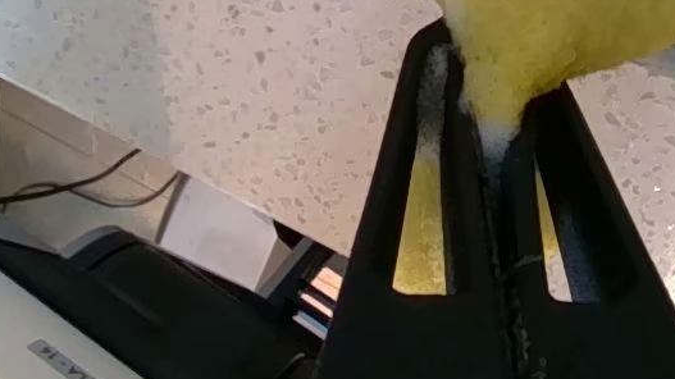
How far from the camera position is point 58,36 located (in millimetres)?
291

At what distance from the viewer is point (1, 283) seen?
0.41 m

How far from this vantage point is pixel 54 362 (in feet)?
1.26

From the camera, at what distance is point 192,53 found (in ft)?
0.88

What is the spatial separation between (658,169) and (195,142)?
0.489ft

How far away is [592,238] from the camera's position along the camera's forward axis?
10.0 centimetres

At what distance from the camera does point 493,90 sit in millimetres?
118

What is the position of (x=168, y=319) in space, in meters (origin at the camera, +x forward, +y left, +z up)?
(0.468, 0.091, -0.068)

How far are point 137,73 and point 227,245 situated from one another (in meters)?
0.92

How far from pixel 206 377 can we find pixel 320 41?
23.4cm

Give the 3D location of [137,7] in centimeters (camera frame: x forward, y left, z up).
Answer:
(27.0, 6.5, 6.0)

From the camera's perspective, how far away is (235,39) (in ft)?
0.85

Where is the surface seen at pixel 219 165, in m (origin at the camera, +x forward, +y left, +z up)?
(0.282, 0.039, 0.009)

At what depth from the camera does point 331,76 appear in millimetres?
248

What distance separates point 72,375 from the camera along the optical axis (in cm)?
38.2
